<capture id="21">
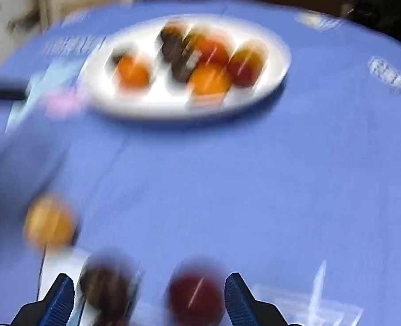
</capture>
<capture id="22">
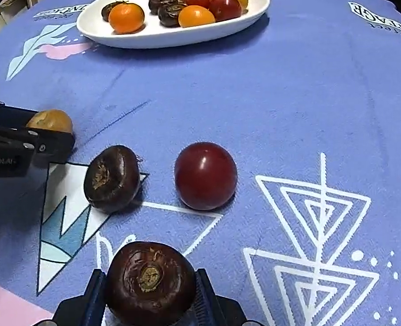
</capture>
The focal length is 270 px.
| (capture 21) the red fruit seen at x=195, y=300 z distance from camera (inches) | 5.3 |
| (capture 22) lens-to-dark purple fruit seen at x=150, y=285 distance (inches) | 4.0 |
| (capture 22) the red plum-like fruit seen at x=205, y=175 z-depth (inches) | 5.9 |
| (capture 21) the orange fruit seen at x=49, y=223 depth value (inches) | 6.9 |
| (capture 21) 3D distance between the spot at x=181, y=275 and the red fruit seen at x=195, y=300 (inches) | 0.7 |
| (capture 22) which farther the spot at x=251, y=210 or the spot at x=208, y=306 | spot at x=251, y=210 |
